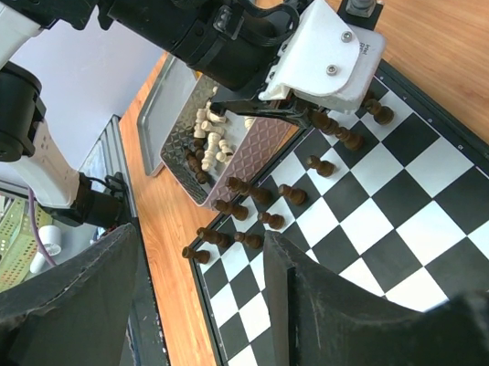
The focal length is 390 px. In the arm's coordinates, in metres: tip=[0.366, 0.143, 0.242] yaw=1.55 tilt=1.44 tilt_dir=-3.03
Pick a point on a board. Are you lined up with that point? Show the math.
Board: pixel (427, 222)
Spot straight below the gripper: (421, 313)
Error right in the image ≈ 0.021 m
Error up in the image ≈ 0.061 m
Image right, in the arm's axes = (cos(yaw), sin(yaw)) = (cos(1.55), sin(1.55)) = (0.021, 1.000)
Image up, in the arm's axes = (-sin(yaw), cos(yaw)) = (-1.000, 0.021)
Move = error right × image right + error up × image up = 0.021 × (0.021, 1.000) + 0.061 × (-1.000, 0.021) = (-0.061, 0.022) m
Goal = tip + move = (0.366, 0.143) + (-0.061, 0.022) = (0.305, 0.165) m
Distance to move = √((-0.061)² + 0.022²) = 0.065 m
Lined up (within 0.02 m)? 0.065 ≥ 0.02, so no
